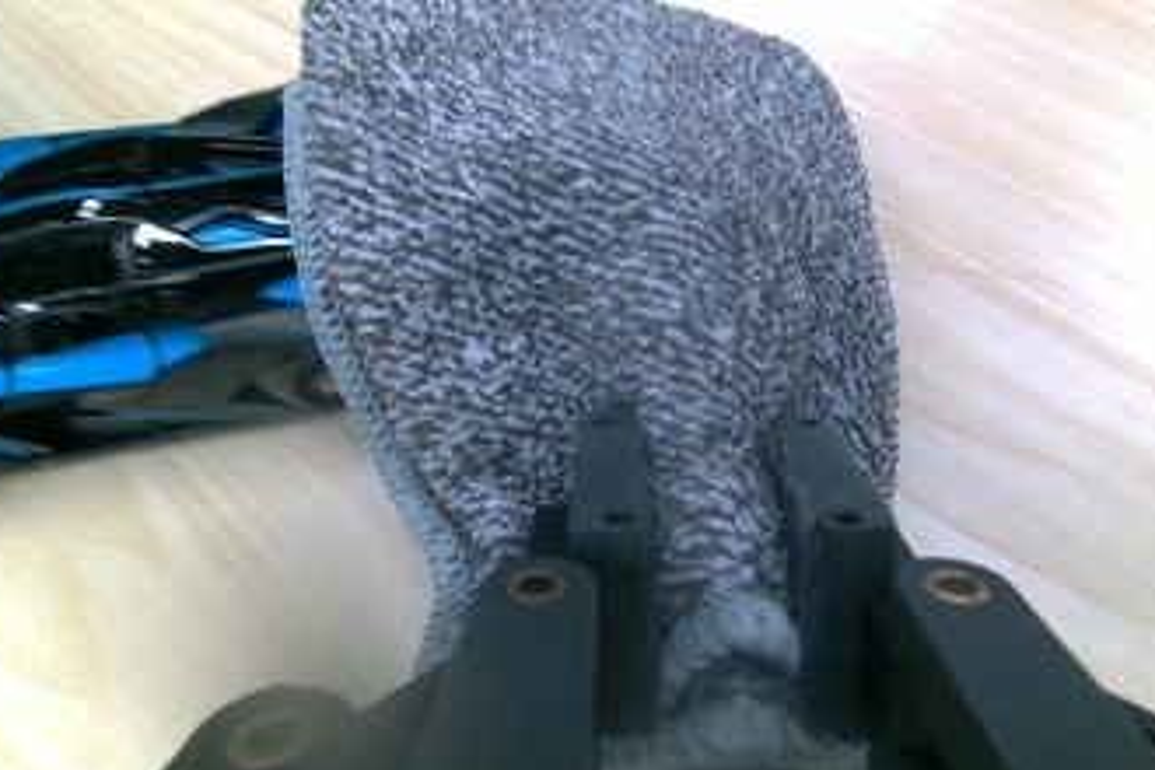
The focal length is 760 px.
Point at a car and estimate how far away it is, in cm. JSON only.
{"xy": [99, 323], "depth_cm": 13.1}
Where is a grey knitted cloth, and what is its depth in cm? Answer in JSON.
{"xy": [579, 204], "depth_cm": 9.5}
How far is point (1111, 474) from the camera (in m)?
0.14
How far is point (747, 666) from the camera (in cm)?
7.4
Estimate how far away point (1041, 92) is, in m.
0.18
